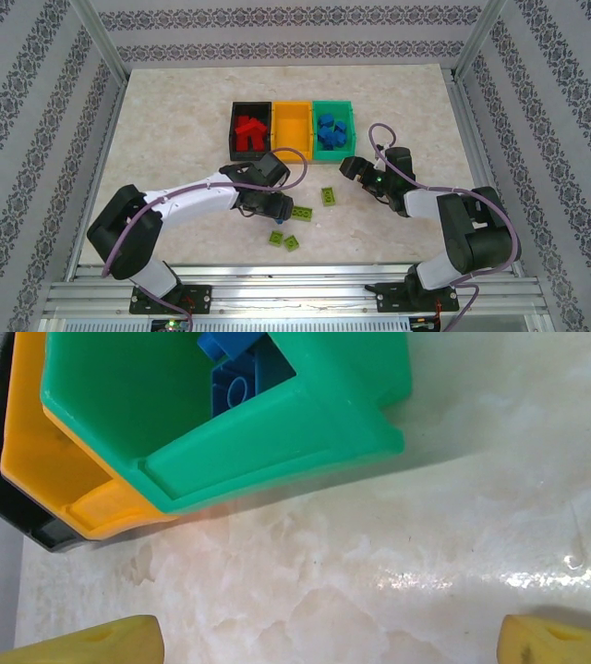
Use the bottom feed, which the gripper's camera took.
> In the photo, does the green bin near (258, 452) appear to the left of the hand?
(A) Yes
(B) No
(A)
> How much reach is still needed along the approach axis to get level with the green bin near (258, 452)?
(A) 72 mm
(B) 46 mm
(B)
